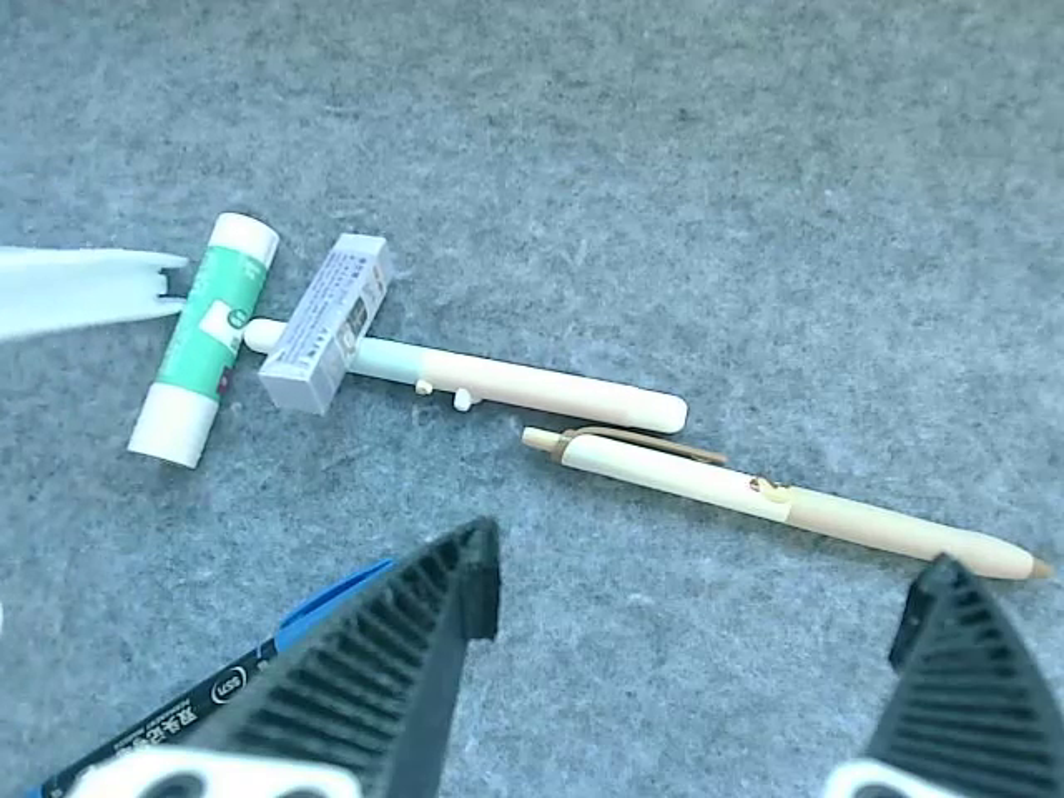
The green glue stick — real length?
3.1 inches.
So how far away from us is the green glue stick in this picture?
8.7 inches, roughly.
